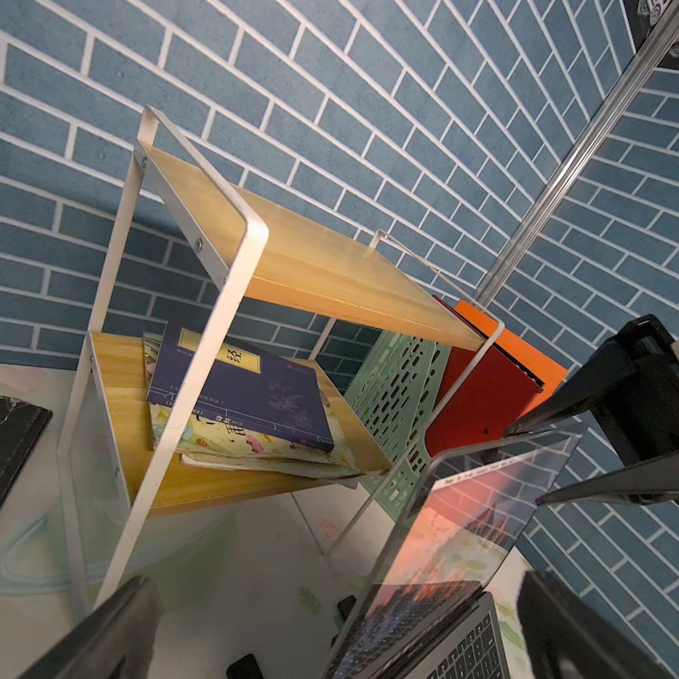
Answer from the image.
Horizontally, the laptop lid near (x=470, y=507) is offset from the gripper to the right.
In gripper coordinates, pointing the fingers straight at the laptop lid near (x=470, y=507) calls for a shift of 71 mm right and 70 mm down.
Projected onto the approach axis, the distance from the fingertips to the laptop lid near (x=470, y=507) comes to 89 mm.
